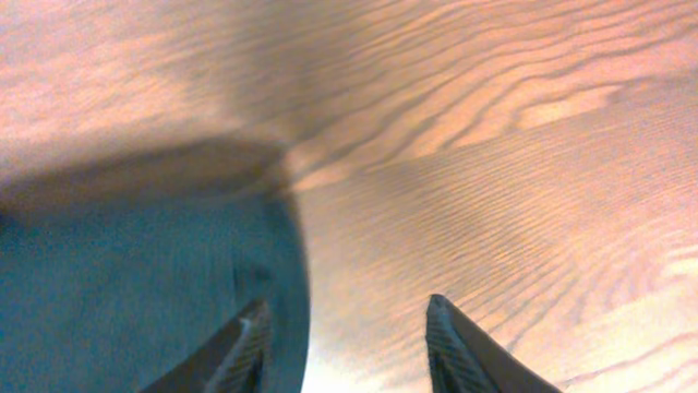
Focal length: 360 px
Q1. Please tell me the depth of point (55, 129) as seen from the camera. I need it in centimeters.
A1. 23.0 centimeters

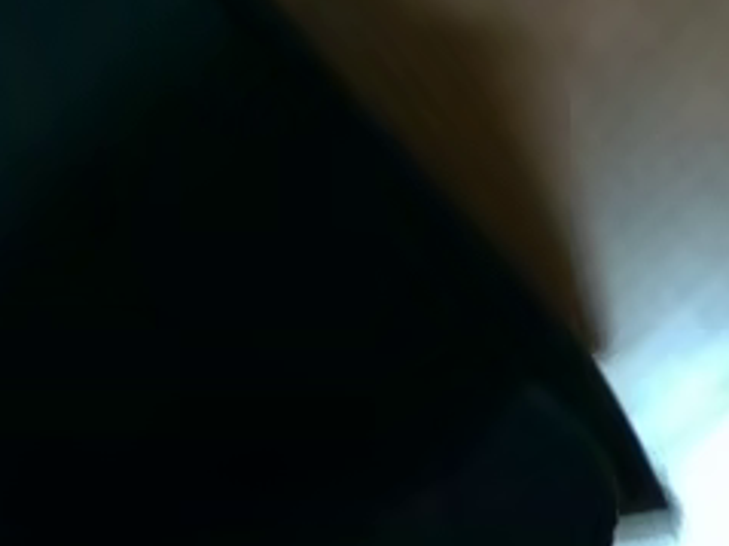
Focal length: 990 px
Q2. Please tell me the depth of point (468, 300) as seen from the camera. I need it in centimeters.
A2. 17.5 centimeters

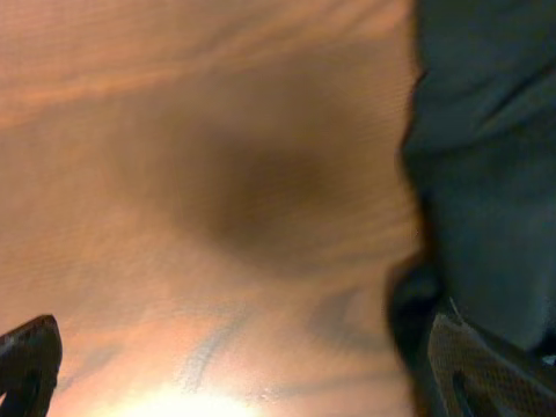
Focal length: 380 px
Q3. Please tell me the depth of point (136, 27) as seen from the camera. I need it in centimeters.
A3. 29.1 centimeters

